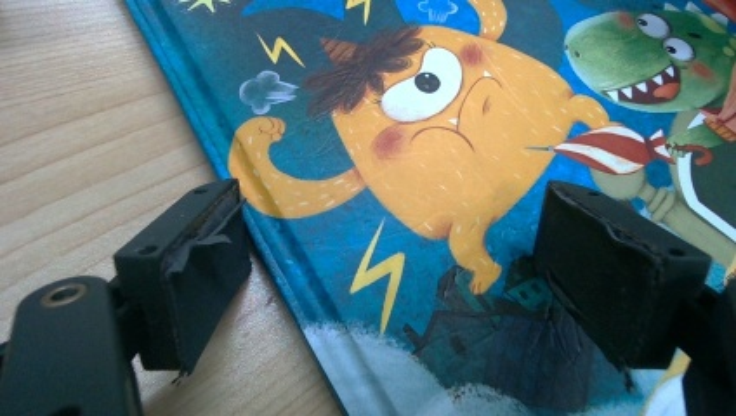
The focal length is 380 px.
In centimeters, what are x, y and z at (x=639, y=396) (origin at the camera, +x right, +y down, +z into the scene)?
(6.6, 4.6, 9.1)

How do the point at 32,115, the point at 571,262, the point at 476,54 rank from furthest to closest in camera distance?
the point at 476,54 → the point at 32,115 → the point at 571,262

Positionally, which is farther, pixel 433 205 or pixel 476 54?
pixel 476 54

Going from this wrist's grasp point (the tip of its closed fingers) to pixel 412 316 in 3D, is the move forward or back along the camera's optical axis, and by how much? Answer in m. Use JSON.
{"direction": "back", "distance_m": 0.021}

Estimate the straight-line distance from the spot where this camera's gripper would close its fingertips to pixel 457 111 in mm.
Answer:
40

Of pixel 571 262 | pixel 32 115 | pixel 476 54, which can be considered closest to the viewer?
pixel 571 262

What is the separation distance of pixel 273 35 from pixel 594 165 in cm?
11.1

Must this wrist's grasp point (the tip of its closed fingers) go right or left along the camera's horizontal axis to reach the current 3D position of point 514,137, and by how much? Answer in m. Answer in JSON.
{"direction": "right", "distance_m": 0.037}

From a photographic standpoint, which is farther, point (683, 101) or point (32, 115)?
point (683, 101)

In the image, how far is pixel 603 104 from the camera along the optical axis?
0.439 ft

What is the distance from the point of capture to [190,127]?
11.5 centimetres

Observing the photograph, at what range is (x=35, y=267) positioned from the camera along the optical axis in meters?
0.087

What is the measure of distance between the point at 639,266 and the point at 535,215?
0.138 ft

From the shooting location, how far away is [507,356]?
0.295 ft

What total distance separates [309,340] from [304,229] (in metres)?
0.027

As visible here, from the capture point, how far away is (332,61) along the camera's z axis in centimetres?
12.0

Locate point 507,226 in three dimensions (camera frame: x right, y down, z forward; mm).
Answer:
(39, 5, 104)

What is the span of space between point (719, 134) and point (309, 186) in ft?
0.486

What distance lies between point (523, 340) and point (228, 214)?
7.6 cm

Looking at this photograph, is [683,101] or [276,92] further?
[683,101]

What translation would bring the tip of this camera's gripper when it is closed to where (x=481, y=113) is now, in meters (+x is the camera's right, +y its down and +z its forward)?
(0.028, -0.033, 0.012)

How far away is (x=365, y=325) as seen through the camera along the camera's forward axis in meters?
0.087

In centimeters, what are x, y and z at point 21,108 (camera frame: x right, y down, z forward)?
(-9.7, -2.8, 10.4)

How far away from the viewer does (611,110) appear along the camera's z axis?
13.3 centimetres

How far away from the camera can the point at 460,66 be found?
0.130 meters

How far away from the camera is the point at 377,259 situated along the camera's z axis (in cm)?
9.4

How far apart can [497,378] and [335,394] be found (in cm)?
3.8
